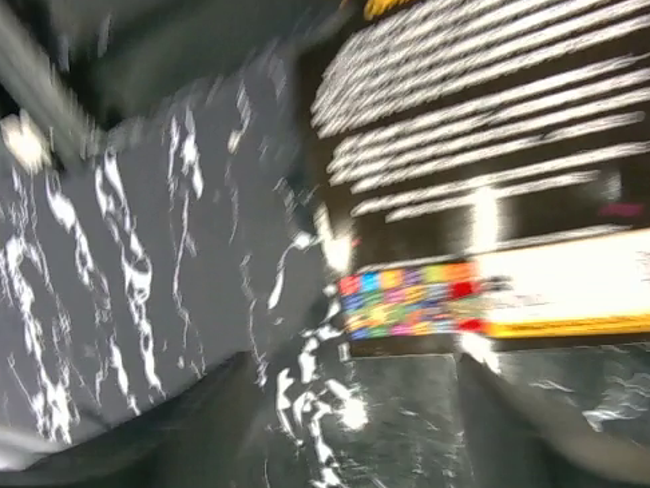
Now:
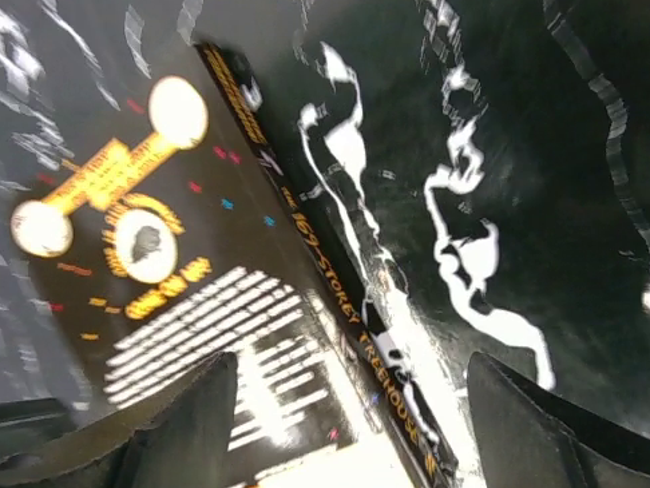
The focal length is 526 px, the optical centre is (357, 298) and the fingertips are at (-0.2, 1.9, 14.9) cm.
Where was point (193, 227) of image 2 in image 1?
out of view
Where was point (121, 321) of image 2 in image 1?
[353, 14]
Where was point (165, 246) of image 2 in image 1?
out of view
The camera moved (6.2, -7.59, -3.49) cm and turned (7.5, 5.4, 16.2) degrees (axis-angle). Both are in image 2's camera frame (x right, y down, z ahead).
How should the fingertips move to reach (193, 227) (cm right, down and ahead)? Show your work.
In image 1: out of view, so can't triangulate
Depth ≈ 20.6 cm
Right of the camera = (x - centre x) · depth / focal length = (193 - 357) · 20.6 / 526 = -6.4 cm
Down from the camera = (y - centre y) · depth / focal length = (227 - 298) · 20.6 / 526 = -2.8 cm
Offset = (right, down, depth) - fingertips = (-6.4, -2.8, 20.6) - (-0.2, 1.9, 14.9) = (-6.2, -4.7, 5.7) cm
Between the fingers? no
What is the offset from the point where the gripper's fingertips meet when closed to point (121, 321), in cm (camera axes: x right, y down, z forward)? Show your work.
In image 1: (353, 14)
Lens distortion: small
With the camera's turn undone = (353, 14) rotated by (-7.5, -5.4, -16.2) degrees = (239, 112)
Parallax in y = 112 - 321 = -209 px
Pixels from centre = 112 - 298 = -186 px
Depth = (focal length · move down - pixels from centre · move ahead) / parallax = (526 · (-7.59) - (-186) · (-3.49)) / (-209) = (-3992.34 - 649.14) / (-209) = -4641.48 / (-209) = 22.2 cm
Right of the camera = (x - centre x) · depth / focal length = (121 - 357) · 22.2 / 526 = -10.0 cm
Down from the camera = (y - centre y) · depth / focal length = (321 - 298) · 22.2 / 526 = 1.0 cm
Offset = (right, down, depth) - fingertips = (-10.0, 1.0, 22.2) - (-0.2, 1.9, 14.9) = (-9.8, -0.9, 7.3) cm
Between the fingers? no
